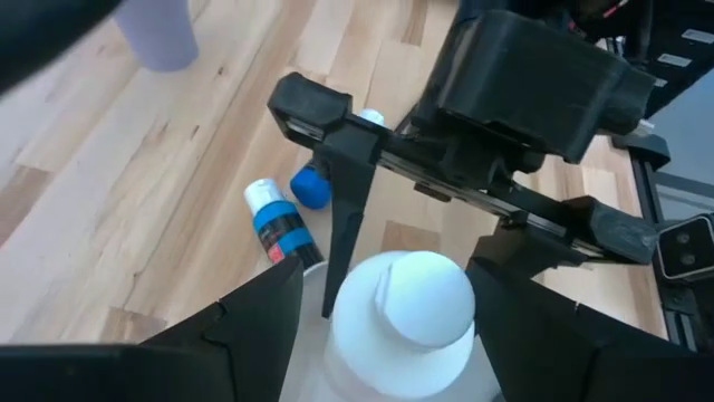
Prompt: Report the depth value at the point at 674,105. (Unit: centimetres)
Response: The point at 674,105 sits about 177.0 cm away.

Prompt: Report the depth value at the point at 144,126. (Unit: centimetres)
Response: The point at 144,126 sits about 31.3 cm away.

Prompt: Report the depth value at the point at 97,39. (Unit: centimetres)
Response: The point at 97,39 sits about 35.5 cm away.

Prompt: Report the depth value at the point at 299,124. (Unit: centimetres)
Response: The point at 299,124 sits about 16.6 cm away.

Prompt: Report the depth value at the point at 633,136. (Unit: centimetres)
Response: The point at 633,136 sits about 36.8 cm away.

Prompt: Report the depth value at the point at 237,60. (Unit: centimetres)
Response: The point at 237,60 sits about 36.4 cm away.

